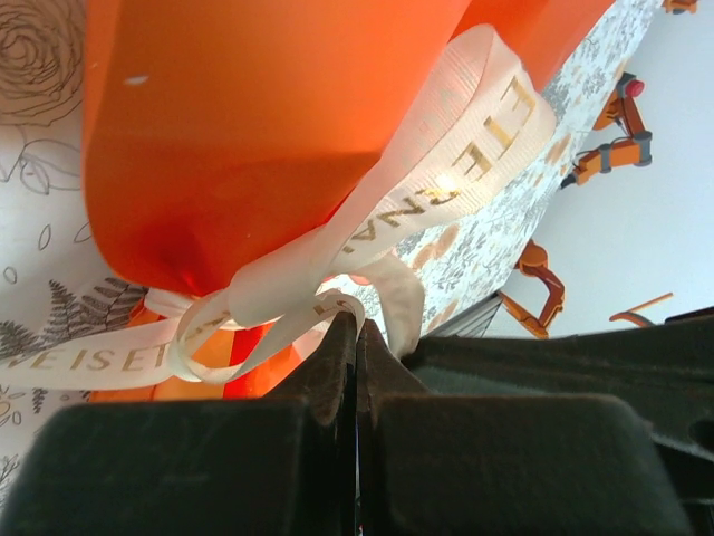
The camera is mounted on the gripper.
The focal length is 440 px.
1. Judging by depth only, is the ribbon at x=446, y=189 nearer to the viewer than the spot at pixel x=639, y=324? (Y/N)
Y
